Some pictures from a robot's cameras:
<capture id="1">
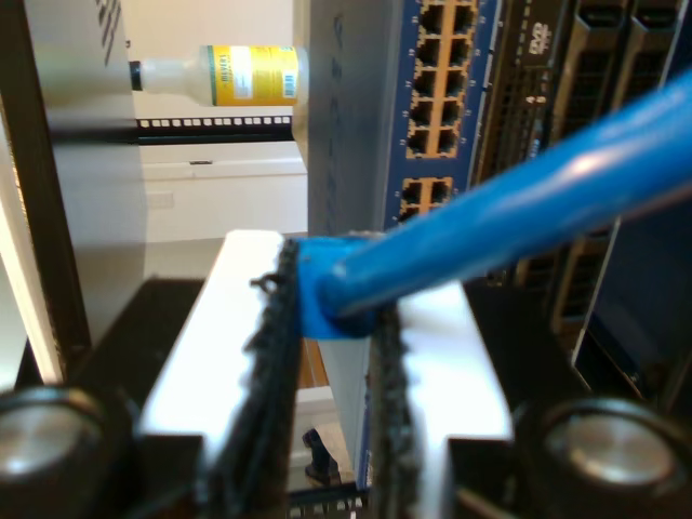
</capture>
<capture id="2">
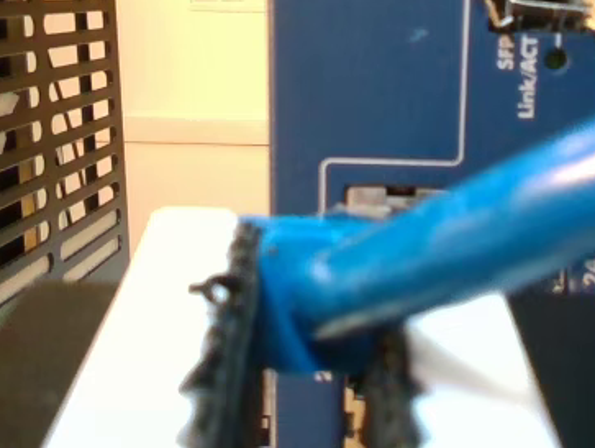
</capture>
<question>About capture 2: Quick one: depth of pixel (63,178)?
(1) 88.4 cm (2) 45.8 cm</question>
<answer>2</answer>
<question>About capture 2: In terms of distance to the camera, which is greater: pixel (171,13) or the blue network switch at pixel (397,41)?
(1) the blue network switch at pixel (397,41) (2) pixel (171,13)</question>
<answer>2</answer>
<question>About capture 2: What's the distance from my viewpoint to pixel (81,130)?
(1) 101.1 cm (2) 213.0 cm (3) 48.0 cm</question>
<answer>3</answer>
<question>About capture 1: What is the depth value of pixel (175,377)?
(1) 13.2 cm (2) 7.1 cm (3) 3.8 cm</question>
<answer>2</answer>
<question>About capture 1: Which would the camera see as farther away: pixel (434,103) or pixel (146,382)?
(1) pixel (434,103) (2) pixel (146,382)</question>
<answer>1</answer>
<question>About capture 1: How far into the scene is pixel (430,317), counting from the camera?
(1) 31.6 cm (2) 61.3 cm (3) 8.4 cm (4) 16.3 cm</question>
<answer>3</answer>
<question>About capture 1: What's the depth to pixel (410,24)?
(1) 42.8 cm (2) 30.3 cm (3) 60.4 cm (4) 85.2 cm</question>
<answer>2</answer>
